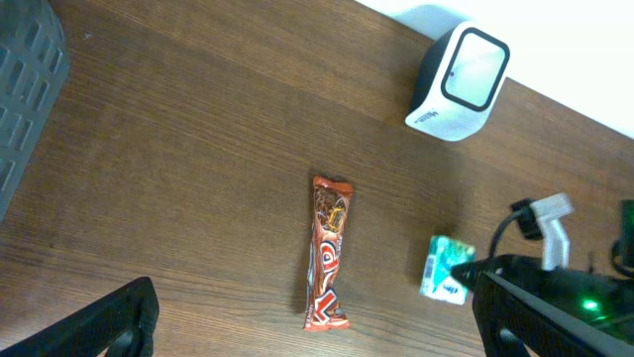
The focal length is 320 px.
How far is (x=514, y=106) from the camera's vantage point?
50.7 centimetres

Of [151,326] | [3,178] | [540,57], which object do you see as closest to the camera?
[151,326]

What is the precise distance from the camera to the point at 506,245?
1.560ft

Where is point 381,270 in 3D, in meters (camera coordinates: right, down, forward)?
(0.081, 0.116, 0.412)

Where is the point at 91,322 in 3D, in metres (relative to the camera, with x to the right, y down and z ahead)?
(-0.049, 0.031, 0.069)

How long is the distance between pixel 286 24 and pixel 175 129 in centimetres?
19.1

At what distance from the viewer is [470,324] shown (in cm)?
44.3

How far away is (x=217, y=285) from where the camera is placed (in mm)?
352

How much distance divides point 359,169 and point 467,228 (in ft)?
0.61

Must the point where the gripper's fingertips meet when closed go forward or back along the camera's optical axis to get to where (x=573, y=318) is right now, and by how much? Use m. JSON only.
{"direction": "back", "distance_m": 0.028}

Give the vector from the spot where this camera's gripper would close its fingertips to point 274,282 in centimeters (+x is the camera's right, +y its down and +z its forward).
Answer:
(-4.9, 8.4, 27.5)

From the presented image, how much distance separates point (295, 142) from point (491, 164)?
0.992 ft

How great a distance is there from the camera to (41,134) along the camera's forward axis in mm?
316

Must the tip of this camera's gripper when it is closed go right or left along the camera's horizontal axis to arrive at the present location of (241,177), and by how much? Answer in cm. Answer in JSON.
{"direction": "left", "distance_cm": 8.8}

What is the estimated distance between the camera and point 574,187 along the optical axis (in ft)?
1.74

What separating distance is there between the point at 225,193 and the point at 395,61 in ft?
0.96

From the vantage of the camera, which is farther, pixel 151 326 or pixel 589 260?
pixel 589 260

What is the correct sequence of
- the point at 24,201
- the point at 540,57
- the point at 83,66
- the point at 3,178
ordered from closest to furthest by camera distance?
1. the point at 3,178
2. the point at 24,201
3. the point at 83,66
4. the point at 540,57

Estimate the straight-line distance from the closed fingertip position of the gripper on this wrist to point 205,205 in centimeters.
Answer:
28.9

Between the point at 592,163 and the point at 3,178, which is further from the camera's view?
the point at 592,163

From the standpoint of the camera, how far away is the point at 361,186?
16.33 inches

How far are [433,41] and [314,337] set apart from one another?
437 mm

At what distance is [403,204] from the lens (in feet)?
1.41

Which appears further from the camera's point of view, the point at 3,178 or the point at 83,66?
the point at 83,66

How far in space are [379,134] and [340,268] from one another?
0.595 feet

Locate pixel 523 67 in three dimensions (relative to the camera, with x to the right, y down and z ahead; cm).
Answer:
(31.0, -16.8, 48.0)

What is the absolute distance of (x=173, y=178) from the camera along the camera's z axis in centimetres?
35.0
